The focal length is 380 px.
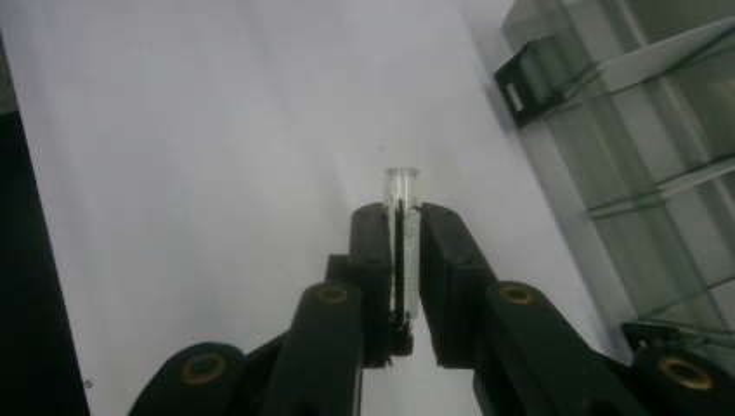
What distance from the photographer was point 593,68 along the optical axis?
0.423 ft

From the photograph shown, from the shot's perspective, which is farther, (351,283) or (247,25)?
(247,25)

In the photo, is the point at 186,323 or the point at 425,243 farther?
the point at 186,323

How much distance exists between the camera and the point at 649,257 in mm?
136

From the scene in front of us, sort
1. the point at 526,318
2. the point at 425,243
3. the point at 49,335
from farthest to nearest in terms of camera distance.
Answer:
the point at 49,335, the point at 425,243, the point at 526,318

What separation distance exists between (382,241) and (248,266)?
0.092m

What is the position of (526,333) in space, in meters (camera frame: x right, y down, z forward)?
(0.024, 0.019, 0.057)

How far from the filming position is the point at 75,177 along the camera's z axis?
15.9 centimetres

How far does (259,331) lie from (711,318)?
0.513ft

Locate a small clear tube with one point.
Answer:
(401,234)

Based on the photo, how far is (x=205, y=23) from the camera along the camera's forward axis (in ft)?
0.564

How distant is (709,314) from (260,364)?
13.8cm

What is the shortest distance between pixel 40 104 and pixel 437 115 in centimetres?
17.4

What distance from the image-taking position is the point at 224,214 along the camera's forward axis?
0.159 m

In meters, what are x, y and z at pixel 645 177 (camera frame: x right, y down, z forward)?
(0.091, -0.010, 0.122)

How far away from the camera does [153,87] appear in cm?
16.6

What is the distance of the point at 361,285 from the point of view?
0.238 feet

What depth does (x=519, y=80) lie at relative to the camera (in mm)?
152
